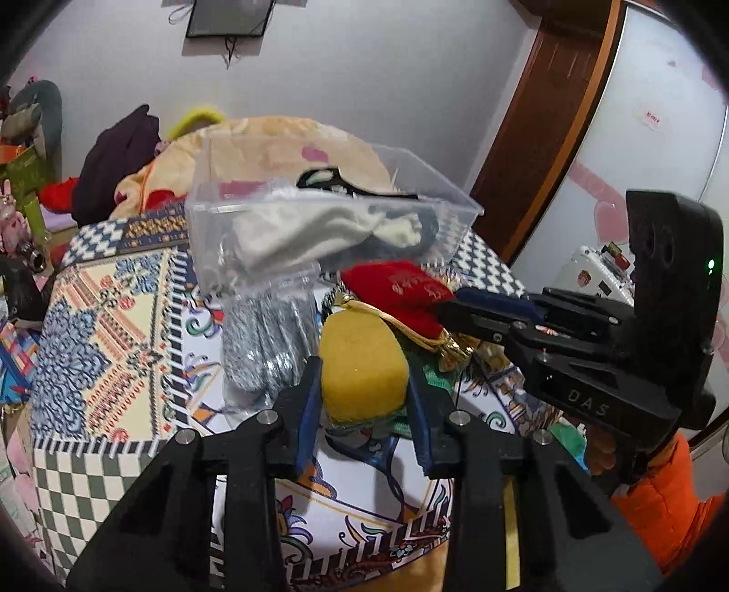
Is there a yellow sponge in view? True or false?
True
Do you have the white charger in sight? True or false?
False
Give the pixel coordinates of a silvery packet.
(269, 346)
